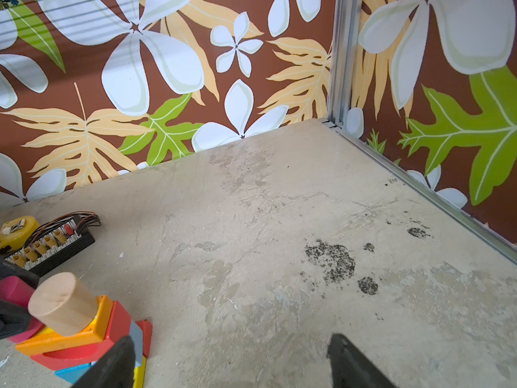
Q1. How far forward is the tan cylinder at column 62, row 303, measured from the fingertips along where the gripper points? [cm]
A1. 4.8 centimeters more.

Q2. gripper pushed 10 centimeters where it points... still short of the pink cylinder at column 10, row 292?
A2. Nope

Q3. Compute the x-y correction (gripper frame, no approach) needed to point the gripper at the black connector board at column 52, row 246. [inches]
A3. Shift 10.2 inches to the left and 4.5 inches down.

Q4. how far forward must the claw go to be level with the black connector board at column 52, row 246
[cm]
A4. Close to 23.6 centimeters.

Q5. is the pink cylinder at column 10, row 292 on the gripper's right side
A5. Nope

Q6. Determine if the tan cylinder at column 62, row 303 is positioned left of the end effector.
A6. Yep

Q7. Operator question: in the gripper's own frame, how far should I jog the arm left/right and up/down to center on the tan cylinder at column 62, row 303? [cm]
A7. The sideways and vertical offset from the gripper's axis to the tan cylinder at column 62, row 303 is 10.2 centimeters to the left and 2.6 centimeters down.

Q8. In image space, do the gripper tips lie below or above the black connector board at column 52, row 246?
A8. The gripper tips appear below the black connector board at column 52, row 246 in the photo.

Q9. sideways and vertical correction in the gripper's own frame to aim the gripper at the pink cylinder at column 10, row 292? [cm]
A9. The sideways and vertical offset from the gripper's axis to the pink cylinder at column 10, row 292 is 13.9 centimeters to the left and 2.5 centimeters down.

